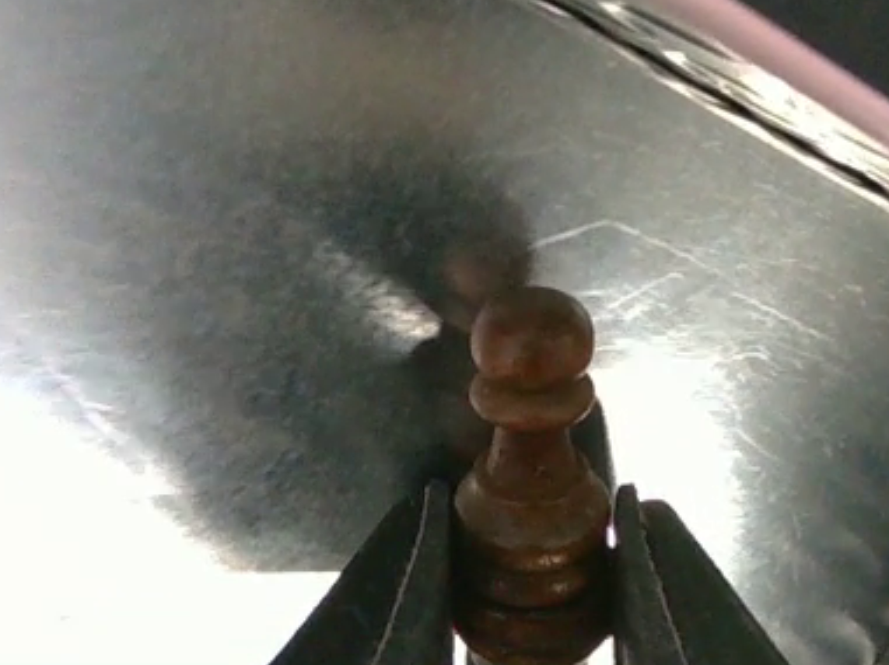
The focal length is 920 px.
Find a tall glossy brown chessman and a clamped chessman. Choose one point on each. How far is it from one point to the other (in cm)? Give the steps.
Tall glossy brown chessman: pixel (530, 505), depth: about 8.2 cm
Clamped chessman: pixel (509, 563), depth: about 8.1 cm
Offset across the image: about 0.5 cm
Depth offset = 8.2 - 8.1 = 0.1 cm
Straight-line distance = sqrt(offset across the image^2 + depth offset^2) = sqrt(0.5^2 + 0.1^2) = 0.5 cm
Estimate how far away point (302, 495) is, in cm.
9.5
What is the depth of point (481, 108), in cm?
8.6
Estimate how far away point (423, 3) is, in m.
0.08
